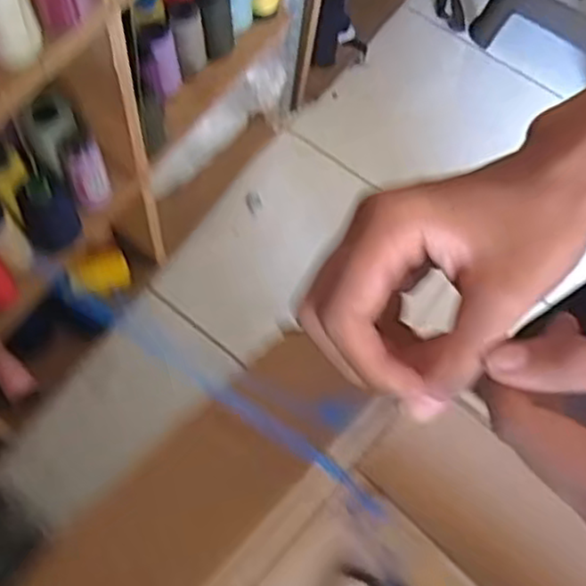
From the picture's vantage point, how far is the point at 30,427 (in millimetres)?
1015

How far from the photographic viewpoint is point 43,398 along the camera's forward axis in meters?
1.025

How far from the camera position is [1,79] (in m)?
0.534

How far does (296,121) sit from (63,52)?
30.60 inches

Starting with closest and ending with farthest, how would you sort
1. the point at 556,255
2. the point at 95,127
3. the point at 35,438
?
the point at 556,255 → the point at 95,127 → the point at 35,438

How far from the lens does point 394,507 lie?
64.1 centimetres

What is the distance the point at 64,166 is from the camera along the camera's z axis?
77.4 cm

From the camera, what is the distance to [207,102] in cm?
92.0

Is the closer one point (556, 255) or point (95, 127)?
point (556, 255)

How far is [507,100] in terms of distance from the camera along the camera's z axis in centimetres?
140.8

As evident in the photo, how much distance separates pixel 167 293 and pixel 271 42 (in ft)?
1.449

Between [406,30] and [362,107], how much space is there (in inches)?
7.56

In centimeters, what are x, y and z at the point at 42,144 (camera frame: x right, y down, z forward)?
(-27.6, -16.3, 74.7)

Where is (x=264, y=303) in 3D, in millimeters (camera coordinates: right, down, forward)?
(-53, 14, 1249)

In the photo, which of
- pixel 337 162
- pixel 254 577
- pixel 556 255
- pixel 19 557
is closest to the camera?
pixel 556 255

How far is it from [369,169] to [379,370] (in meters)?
1.102

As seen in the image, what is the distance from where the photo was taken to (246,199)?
4.069 feet

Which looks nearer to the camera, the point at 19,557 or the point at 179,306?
the point at 19,557

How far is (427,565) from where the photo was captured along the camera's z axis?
24.50 inches

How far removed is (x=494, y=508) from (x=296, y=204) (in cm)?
71.4

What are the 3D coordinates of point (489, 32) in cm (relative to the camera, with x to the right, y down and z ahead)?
(38.9, -52.1, 140.8)

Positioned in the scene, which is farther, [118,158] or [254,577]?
[118,158]

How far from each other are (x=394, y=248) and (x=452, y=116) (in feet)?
3.960
